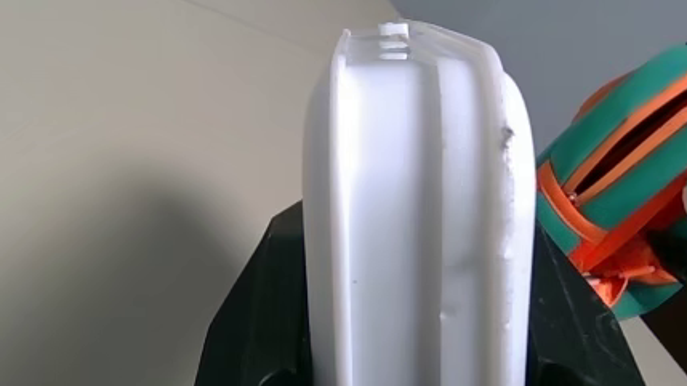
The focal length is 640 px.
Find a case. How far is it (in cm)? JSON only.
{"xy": [417, 205], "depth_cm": 7.8}
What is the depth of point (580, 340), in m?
0.08
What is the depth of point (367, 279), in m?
0.08
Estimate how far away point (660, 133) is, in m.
0.45
